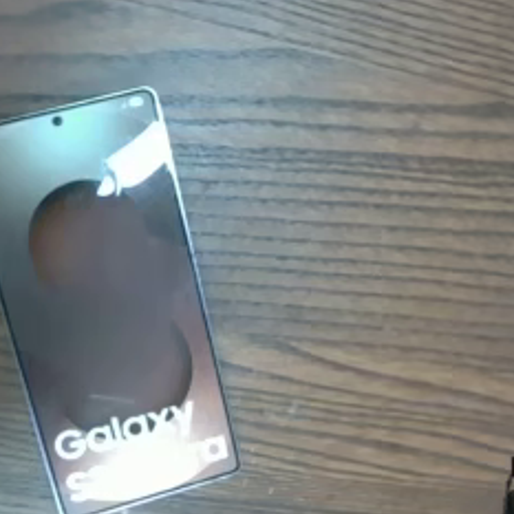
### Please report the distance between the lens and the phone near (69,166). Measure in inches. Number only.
10.7

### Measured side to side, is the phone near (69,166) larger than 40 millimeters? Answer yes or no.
yes

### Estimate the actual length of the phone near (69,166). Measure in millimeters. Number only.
162

